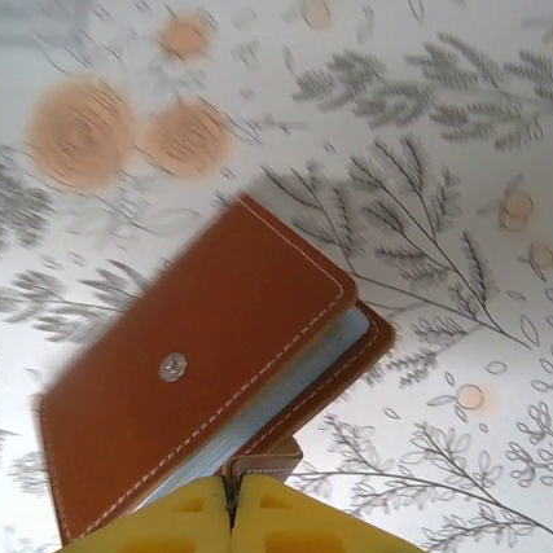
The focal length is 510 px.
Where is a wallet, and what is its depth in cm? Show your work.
Position in the image: (253, 330)
Edge pixels: (62, 540), (332, 261)
Size in the image = sqrt((332 - 62)^2 + (540 - 261)^2) = 388 px
Actual size ≈ 10.4 cm
Depth = focal length * actual size / size in the image = 510 * 10.4 / 388 = 13.7 cm
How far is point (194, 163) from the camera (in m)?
0.188
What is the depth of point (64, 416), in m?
0.167
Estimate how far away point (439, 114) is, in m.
0.178
